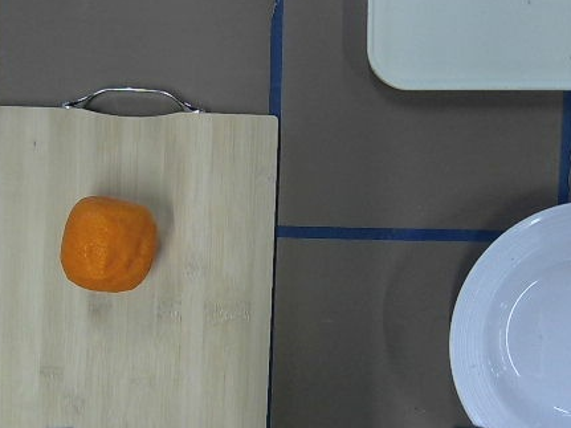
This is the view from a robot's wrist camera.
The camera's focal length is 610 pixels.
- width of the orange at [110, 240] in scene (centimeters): 6.9
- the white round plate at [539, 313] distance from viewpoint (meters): 0.510
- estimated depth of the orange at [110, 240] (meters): 0.442
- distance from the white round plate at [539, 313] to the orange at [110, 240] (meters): 0.358
